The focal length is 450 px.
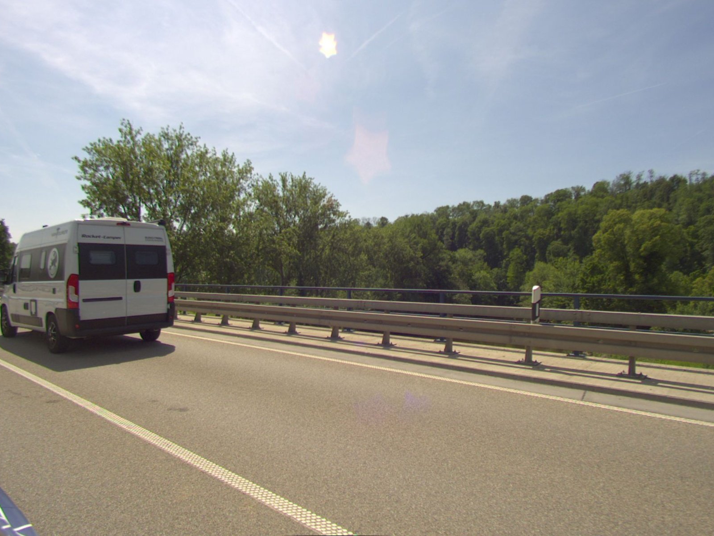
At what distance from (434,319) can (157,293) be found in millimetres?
4696

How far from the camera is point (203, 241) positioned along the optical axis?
8.16 m

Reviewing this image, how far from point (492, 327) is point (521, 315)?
0.46 metres

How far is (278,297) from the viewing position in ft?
39.0

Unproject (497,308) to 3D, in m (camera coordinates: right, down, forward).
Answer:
(2.21, 0.62, 7.11)

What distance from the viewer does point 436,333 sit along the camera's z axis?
292 inches

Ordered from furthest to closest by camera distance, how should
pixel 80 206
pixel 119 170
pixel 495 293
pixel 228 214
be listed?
1. pixel 119 170
2. pixel 228 214
3. pixel 80 206
4. pixel 495 293

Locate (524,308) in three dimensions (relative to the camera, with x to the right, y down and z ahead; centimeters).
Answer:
(252, 59, 682)

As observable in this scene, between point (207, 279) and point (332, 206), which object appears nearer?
point (207, 279)

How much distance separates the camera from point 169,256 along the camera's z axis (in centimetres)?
763

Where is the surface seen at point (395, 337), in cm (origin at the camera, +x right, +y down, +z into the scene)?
(81, 144, 965)

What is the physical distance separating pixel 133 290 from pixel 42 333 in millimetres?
3172

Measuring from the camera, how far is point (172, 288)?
7.53 meters

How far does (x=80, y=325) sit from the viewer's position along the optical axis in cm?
709

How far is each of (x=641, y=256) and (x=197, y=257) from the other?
8963 centimetres

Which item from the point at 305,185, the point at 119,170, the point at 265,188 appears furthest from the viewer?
the point at 305,185

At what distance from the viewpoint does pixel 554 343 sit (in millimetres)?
6335

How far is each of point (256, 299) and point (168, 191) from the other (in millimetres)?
32827

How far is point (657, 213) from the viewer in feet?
261

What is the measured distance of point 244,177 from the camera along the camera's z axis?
53827 millimetres

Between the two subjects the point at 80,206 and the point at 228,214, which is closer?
the point at 80,206

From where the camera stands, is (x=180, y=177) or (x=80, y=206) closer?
(x=80, y=206)

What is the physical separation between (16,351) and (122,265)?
3.62 m
